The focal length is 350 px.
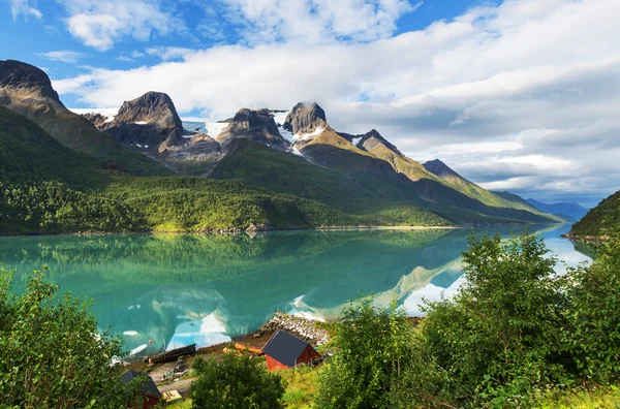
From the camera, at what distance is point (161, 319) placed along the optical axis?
204 feet

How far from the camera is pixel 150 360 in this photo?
139 ft

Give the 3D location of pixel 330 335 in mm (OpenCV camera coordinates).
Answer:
(2883, 18703, 50219)

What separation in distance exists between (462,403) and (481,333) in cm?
286

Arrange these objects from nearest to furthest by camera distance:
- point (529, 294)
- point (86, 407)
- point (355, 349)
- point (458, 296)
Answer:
point (86, 407) → point (529, 294) → point (355, 349) → point (458, 296)

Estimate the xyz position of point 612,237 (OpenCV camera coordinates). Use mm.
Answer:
(13220, 1424, 15352)

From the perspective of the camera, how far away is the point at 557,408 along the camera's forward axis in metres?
11.3

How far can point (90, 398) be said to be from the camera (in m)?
9.73

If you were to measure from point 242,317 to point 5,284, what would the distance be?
54785 millimetres

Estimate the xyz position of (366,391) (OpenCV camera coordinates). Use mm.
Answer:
(2511, 8362, 15648)

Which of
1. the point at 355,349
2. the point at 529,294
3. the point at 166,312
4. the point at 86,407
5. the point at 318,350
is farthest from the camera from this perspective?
the point at 166,312

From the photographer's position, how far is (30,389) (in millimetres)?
8680

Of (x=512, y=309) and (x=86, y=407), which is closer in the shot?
(x=86, y=407)

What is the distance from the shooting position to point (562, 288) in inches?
590

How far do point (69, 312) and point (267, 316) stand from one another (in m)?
53.1

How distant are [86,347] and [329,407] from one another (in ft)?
33.4

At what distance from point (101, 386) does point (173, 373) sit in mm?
33159

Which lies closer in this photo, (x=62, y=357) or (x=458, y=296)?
(x=62, y=357)

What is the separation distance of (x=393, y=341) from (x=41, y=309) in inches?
561

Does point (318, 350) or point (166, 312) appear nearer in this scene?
point (318, 350)

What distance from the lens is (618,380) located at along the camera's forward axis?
11.6 metres

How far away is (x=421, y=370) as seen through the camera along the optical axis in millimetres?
14859

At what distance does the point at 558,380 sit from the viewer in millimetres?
13273
